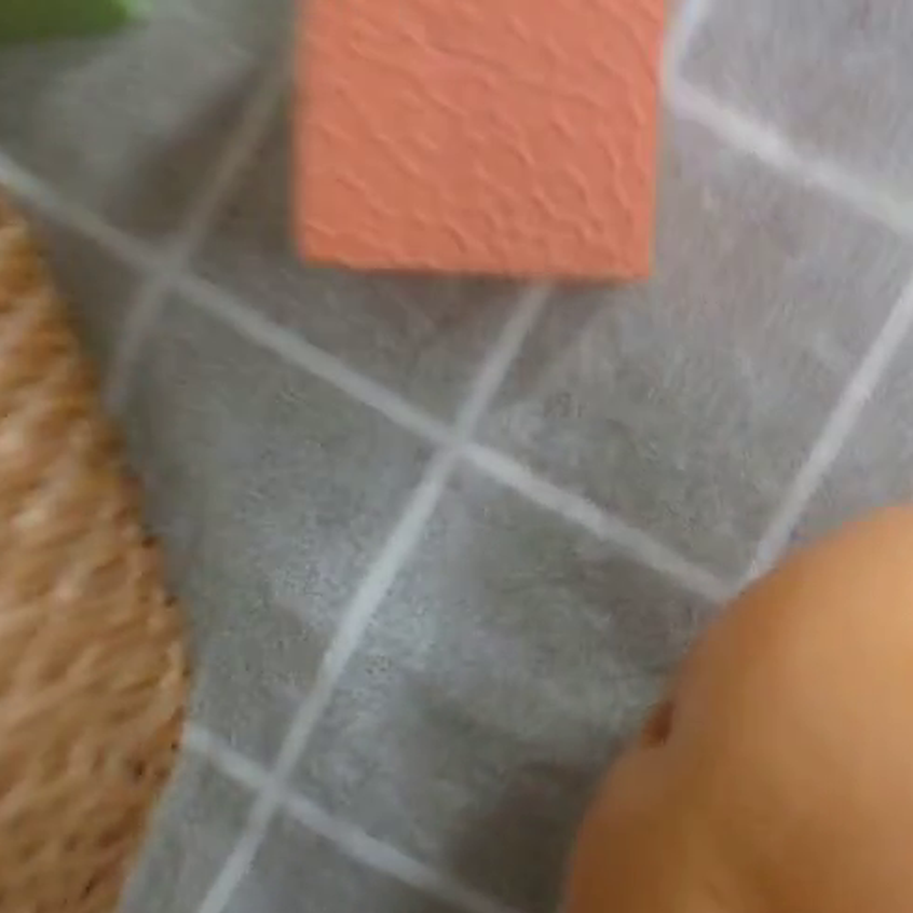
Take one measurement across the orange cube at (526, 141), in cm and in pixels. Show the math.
Actual size ~ 3.3 cm
Endpoints: (291, 141), (656, 141)
Size in pixels = 656 - 291 = 365 px
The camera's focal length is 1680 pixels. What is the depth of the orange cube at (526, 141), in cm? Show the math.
Depth = focal length * actual size / size in pixels = 1680 * 3.3 / 365 = 15.2 cm
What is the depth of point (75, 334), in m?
0.193
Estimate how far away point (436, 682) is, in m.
0.198
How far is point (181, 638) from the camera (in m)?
0.196
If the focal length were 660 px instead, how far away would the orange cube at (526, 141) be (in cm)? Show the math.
Depth = focal length * actual size / size in pixels = 660 * 3.3 / 365 = 6.0 cm
